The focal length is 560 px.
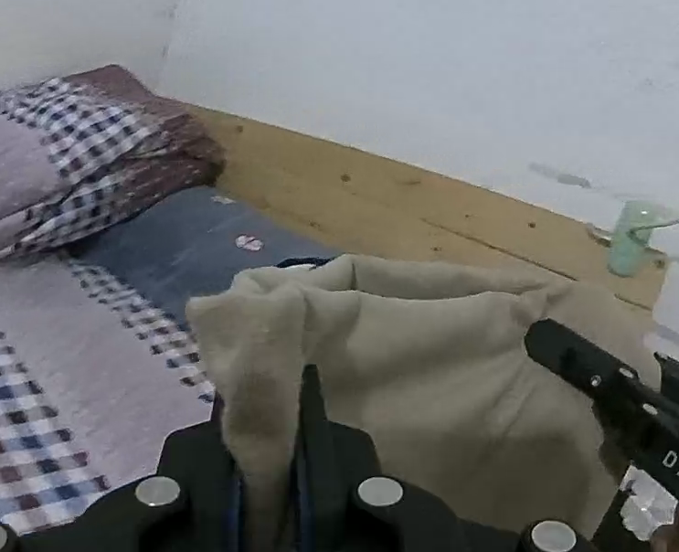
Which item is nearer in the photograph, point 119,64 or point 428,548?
point 428,548

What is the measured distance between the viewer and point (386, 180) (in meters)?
1.14

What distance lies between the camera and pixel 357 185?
118.0 cm

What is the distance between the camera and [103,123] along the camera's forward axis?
3.602 feet

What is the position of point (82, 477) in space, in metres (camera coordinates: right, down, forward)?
(-0.282, 0.235, 0.560)

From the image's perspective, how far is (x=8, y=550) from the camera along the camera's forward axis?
0.06 meters

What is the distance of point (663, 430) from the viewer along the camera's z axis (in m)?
0.15

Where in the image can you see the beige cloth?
(420, 372)

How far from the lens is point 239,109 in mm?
1443

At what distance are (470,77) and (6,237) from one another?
975 millimetres

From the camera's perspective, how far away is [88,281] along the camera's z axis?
1.07 m

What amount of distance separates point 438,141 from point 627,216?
431 millimetres

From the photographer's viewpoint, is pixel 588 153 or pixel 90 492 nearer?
pixel 90 492

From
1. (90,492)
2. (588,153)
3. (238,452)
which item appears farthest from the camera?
(588,153)

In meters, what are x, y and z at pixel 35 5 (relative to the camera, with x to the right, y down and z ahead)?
(-0.797, -0.720, 1.212)

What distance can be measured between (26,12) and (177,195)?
2.226ft

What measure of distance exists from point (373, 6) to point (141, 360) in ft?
2.99

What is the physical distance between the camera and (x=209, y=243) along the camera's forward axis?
3.646ft
